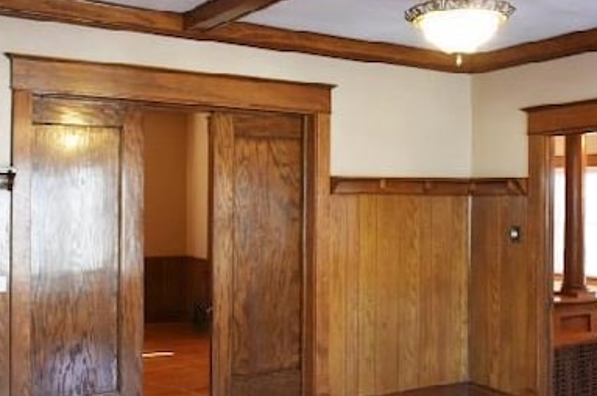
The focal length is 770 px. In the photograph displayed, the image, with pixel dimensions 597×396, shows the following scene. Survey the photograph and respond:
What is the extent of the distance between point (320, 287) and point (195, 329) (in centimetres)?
431

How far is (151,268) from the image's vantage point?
9563 millimetres

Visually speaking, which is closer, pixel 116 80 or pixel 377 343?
pixel 116 80

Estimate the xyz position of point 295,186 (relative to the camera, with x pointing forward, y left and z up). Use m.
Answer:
(5.14, 0.02, 0.08)

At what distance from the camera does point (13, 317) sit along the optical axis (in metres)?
4.10

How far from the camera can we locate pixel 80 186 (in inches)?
173

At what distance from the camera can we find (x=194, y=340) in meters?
8.35

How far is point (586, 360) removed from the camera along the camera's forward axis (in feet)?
18.6

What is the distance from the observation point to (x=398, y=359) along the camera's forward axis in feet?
17.8

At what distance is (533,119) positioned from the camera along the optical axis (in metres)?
5.28

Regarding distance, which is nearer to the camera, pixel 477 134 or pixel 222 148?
pixel 222 148

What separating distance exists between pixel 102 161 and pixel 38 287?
80cm

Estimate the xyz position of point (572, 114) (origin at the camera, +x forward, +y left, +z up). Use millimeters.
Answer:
(5003, -1801, 547)

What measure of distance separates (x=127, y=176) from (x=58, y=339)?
1.00m

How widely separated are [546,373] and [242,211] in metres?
2.36

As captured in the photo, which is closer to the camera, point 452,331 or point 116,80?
point 116,80

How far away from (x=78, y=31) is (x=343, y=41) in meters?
1.71

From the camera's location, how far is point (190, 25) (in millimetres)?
4417

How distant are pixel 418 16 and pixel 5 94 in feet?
8.07

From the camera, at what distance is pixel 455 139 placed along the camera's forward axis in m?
5.73

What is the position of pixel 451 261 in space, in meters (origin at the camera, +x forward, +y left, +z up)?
(5.66, -1.13, -0.47)
